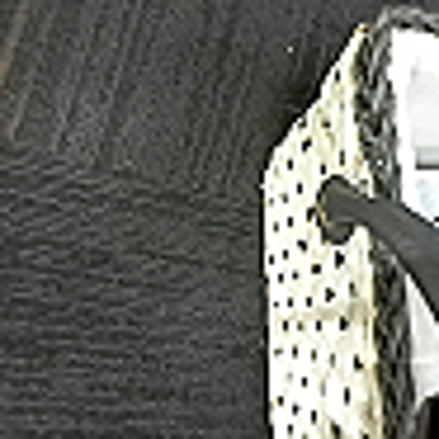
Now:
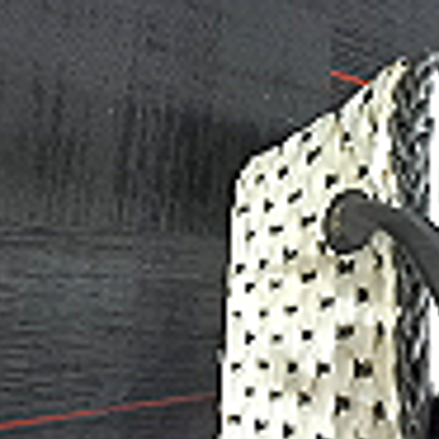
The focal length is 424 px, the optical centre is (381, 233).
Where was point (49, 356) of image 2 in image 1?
[154, 374]
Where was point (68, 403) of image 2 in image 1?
out of view
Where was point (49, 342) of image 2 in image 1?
[158, 354]
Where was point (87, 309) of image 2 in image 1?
[212, 315]
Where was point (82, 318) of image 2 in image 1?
[204, 327]
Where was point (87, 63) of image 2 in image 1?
out of view
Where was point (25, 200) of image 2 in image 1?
[166, 152]
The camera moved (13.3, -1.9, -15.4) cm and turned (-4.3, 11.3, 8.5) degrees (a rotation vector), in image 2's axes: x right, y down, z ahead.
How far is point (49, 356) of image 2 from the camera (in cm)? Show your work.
Same point in image 1: (154, 374)
Lens distortion: small
With the camera's turn undone = (154, 374) rotated by (4.3, -11.3, -8.5) degrees = (66, 397)
Parallax in y = 397 - 356 = 41 px
Pixels from centre = 397 - 233 = 164 px
Depth = (focal length * move down - pixels from centre * move ahead) / parallax = (424 * (-1.9) - 164 * (-15.4)) / 41 = (-805.6 - (-2525.6)) / 41 = 1720 / 41 = 42.0 cm
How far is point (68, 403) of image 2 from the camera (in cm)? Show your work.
Same point in image 1: out of view, so can't triangulate
Depth by eye ≈ 42.7 cm
